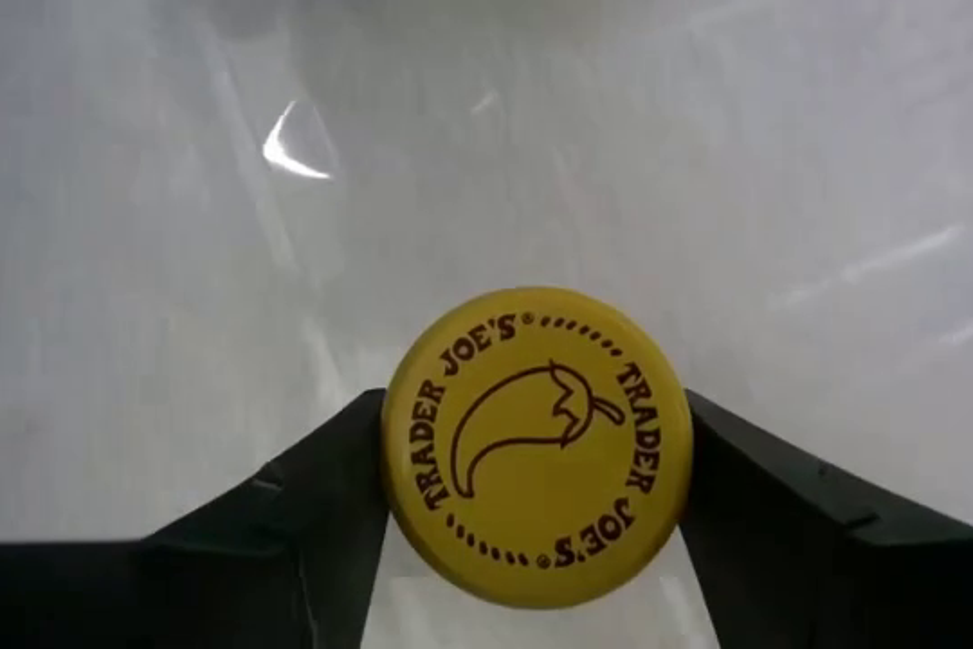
### narrower than 7 centimetres, the round yellow lid? True or false?
true

### Tell me the distance from the viewpoint to the round yellow lid. Report lengths in cm. Roughly is fine. Number only.
9

